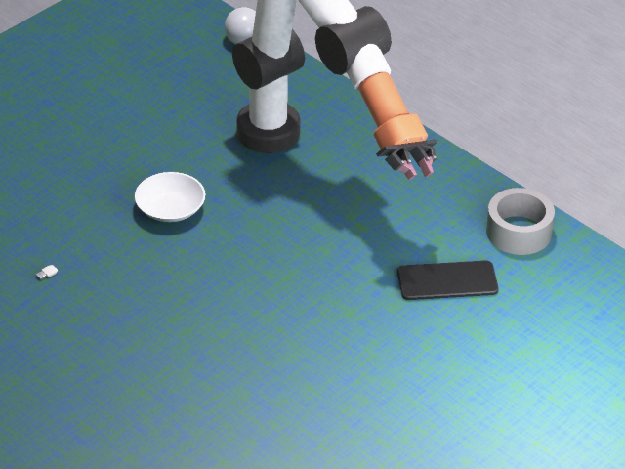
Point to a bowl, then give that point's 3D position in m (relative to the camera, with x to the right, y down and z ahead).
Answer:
(170,196), at (-0.225, -0.060, 3.436)

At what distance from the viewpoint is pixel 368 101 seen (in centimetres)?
325.2

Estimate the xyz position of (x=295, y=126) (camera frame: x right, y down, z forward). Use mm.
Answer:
(-28, -175, 3522)

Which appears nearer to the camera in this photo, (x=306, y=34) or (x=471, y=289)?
(x=471, y=289)

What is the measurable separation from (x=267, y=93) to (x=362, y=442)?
668 mm

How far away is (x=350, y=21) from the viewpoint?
10.702 ft

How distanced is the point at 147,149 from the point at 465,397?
72.9cm

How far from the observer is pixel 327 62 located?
10.812 ft

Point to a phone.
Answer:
[447, 279]

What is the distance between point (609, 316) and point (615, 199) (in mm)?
1565

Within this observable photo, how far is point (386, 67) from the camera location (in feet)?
10.693

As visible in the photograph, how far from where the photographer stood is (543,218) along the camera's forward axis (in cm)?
338.5

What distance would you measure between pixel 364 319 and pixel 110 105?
0.647 metres

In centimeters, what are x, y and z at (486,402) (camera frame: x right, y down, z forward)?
(25.1, 24.1, 312.6)

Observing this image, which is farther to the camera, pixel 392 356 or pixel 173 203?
pixel 173 203

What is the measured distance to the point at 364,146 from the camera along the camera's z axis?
3541 mm

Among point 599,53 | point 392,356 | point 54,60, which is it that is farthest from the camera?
point 599,53

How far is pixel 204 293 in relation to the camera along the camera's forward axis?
3.282 meters

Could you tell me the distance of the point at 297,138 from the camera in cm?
353.8
